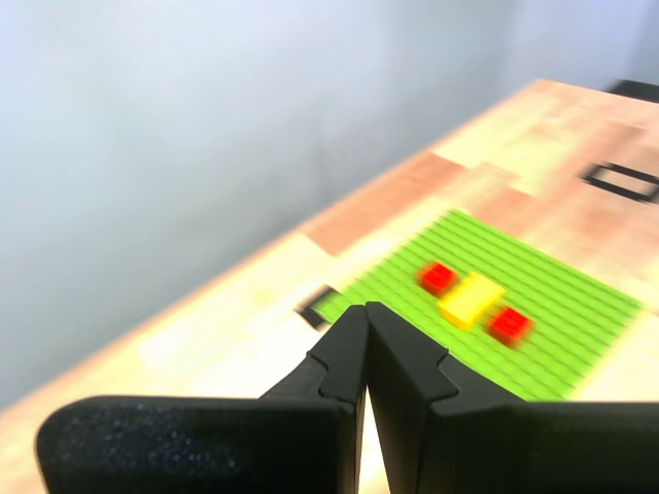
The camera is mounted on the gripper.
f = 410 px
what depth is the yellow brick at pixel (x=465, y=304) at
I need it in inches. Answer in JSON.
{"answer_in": 17.3}
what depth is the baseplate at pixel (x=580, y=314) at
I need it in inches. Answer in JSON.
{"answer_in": 16.7}
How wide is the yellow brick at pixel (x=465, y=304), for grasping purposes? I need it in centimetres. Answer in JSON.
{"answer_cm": 4.0}
